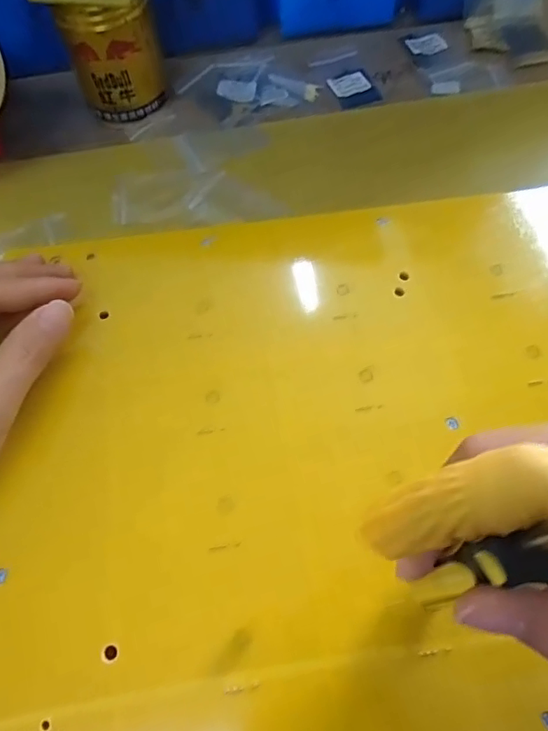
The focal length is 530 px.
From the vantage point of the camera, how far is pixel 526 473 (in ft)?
0.38

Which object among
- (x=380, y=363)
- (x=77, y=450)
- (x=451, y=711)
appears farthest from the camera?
(x=380, y=363)

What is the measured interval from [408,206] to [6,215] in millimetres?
265

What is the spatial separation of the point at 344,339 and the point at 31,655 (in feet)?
0.58

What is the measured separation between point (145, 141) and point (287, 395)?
24.5 cm

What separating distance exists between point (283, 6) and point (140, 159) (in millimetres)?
173

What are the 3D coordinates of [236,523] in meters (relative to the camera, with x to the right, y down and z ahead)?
(-0.015, 0.063, 0.213)

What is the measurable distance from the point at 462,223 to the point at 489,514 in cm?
20.9

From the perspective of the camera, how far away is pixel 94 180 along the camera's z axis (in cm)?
36.8

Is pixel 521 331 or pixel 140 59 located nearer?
pixel 521 331

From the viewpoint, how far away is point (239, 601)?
200 mm

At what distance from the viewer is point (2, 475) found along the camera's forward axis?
0.714ft

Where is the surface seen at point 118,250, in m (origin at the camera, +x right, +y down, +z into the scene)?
(-0.081, -0.060, 0.277)

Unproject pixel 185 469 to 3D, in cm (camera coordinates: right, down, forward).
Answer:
(-3.7, 4.4, 22.4)

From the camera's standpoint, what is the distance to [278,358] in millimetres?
248

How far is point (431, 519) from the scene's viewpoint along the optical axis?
0.12 metres

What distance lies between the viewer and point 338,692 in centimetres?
19.2

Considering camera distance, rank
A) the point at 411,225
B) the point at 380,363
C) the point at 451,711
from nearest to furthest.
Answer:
the point at 451,711, the point at 380,363, the point at 411,225

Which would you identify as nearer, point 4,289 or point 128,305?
point 4,289

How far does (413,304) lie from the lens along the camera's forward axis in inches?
10.40

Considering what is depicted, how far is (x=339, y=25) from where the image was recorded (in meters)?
0.43

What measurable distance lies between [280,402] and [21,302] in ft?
0.40

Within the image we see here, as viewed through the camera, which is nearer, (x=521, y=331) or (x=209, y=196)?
(x=521, y=331)
